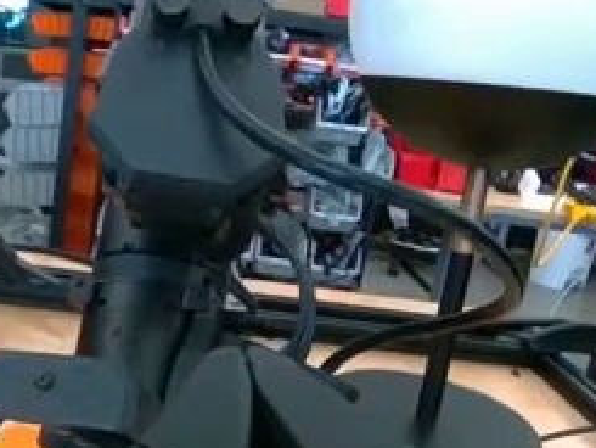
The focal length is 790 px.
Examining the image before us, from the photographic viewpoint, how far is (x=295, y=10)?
2.252 m

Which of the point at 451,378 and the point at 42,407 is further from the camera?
the point at 451,378

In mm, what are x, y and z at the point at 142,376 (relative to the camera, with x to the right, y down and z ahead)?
(-57, 55, 282)

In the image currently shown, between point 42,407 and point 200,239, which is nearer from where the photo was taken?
point 42,407

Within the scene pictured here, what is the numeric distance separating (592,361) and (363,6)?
0.446 m

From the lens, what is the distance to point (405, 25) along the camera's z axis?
1.559 feet

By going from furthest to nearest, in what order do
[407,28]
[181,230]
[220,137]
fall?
[407,28] > [181,230] > [220,137]

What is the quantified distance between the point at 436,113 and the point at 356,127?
1.791 meters

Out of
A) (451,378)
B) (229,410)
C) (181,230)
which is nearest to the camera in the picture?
(229,410)

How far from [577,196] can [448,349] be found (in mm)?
2134

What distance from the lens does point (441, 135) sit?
50.0 cm

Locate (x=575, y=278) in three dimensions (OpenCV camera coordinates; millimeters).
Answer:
(1010, 207, 3144)

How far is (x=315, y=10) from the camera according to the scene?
88.42 inches

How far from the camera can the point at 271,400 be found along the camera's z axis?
0.288ft

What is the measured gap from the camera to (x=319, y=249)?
234.6 cm

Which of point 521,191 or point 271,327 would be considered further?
point 521,191

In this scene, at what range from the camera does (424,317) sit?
0.818m

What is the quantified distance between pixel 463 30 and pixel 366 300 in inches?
17.58

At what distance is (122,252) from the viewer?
0.978 feet

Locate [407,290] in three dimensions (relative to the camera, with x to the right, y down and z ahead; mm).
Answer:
(447, 287, 3476)

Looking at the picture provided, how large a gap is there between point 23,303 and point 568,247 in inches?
104.94

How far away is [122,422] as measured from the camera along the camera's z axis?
214 millimetres

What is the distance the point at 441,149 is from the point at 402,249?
3136 mm
